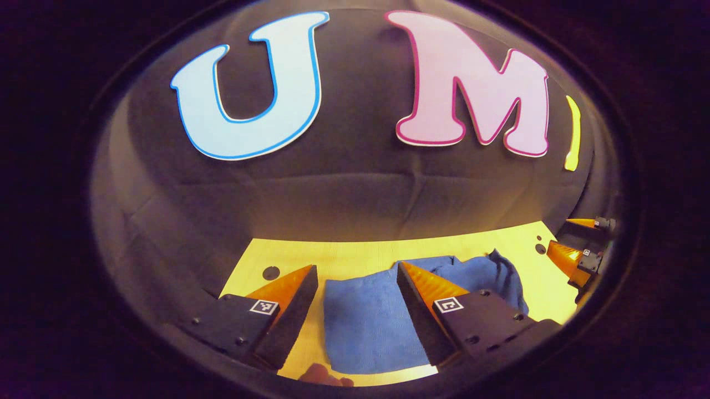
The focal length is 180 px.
- camera to the spot at (249, 263) distance pls
Round it.
- 46 cm.
- Is the table near (361, 251) nearer to the camera than the spot at (425, 322), or the other way round?
- the spot at (425, 322)
- Could you check which is nearer to the camera, the spot at (359, 133) or the spot at (450, 257)?
- The spot at (359, 133) is closest.
- Let me know the depth of the spot at (446, 241). Round it.
- Estimated at 46 cm.
- Could you work out the distance between the spot at (458, 118) and the table near (361, 251)? Round it.
- Looks like 42 cm.
- What's the distance to the spot at (439, 154) from the camera position? Round it.
- I'd say 27 cm.
- What is the Euclidean distance between the spot at (446, 241) and the spot at (450, 257)? Round it.
- Roughly 6 cm.
- Need depth of the spot at (458, 118) from the camera. Round it.
- Somewhere near 21 cm.
